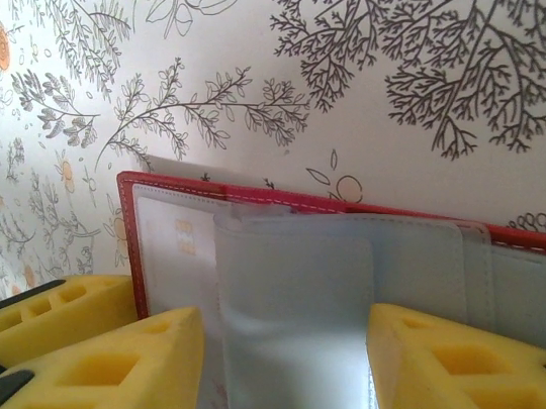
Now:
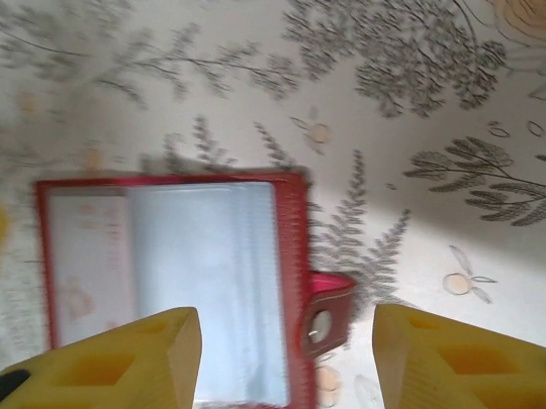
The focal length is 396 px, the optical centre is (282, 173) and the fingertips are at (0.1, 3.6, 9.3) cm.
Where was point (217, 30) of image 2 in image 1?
[202, 60]
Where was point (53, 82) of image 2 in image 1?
[79, 148]
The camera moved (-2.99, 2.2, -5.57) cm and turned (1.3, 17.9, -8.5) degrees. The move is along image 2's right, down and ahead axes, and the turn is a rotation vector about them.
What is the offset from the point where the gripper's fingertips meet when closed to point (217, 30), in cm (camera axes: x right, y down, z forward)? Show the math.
Match in image 1: (202, 60)
Lens distortion: small
Without the rotation = (202, 60) rotated by (-1.3, -17.9, 8.5) degrees = (81, 36)
Parallax in x = 81 - 217 = -136 px
Pixels from centre = 81 - 282 = -201 px
Depth = (focal length * move right - pixels from centre * move ahead) / parallax = (396 * (-2.99) - (-201) * (-5.57)) / (-136) = (-1184.04 - 1119.57) / (-136) = -2303.61 / (-136) = 16.9 cm
Right of the camera = (x - centre x) * depth / focal length = (217 - 282) * 16.9 / 396 = -2.8 cm
Down from the camera = (y - centre y) * depth / focal length = (30 - 173) * 16.9 / 396 = -6.1 cm
Offset = (right, down, depth) - fingertips = (-2.8, -6.1, 16.9) - (0.1, 3.6, 9.3) = (-2.9, -9.7, 7.6) cm
Between the fingers? no
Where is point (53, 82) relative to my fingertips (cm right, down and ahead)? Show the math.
Match in image 1: (79, 148)
Lens distortion: small
Without the rotation = (79, 148) rotated by (-1.3, -17.9, 8.5) degrees = (-106, 104)
Parallax in x = -106 - 53 = -159 px
Pixels from centre = -106 - 282 = -388 px
Depth = (focal length * move right - pixels from centre * move ahead) / parallax = (396 * (-2.99) - (-388) * (-5.57)) / (-159) = (-1184.04 - 2161.16) / (-159) = -3345.2 / (-159) = 21.0 cm
Right of the camera ≈ -12.3 cm
Down from the camera ≈ -4.9 cm
Offset = (right, down, depth) - fingertips = (-12.3, -4.9, 21.0) - (0.1, 3.6, 9.3) = (-12.4, -8.5, 11.7) cm
Between the fingers? no
